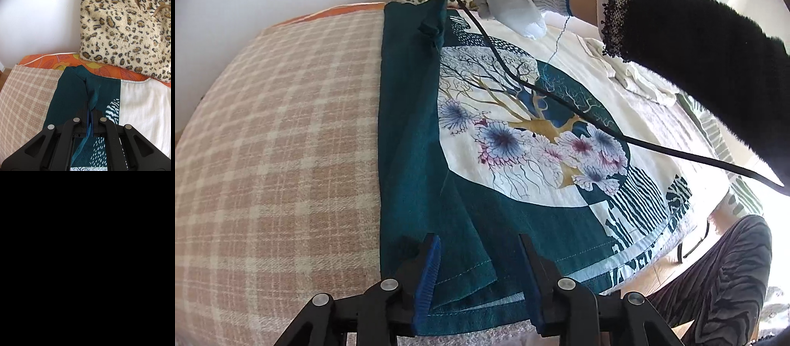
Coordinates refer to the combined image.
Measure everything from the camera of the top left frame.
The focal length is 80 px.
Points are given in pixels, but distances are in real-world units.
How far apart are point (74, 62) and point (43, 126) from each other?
20.8 cm

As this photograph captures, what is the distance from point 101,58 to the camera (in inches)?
8.76

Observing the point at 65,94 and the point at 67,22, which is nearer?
the point at 65,94

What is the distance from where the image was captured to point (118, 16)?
134 millimetres

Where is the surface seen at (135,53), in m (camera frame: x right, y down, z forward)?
(0.137, -0.089, 0.178)

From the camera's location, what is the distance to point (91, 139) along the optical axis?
5.27 inches

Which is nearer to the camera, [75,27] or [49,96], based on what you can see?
[49,96]

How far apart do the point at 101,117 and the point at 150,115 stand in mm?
160

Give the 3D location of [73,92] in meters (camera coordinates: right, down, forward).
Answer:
(-0.026, 0.014, 0.176)

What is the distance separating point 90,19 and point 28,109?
0.975 ft

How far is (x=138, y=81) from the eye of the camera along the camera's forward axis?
0.192m

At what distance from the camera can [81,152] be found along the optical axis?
120 mm

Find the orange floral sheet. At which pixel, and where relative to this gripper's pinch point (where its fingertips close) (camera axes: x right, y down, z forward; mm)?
[100,68], offset (38, -82, 102)

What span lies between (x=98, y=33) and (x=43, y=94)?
0.721 feet

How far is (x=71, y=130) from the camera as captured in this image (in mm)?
65

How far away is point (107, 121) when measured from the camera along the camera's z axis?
75 millimetres

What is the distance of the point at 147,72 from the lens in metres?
0.191

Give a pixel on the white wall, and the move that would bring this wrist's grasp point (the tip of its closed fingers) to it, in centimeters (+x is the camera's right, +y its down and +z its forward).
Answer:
[35, 26], offset (-25.0, -30.8, 12.1)

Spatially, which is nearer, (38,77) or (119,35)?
(119,35)
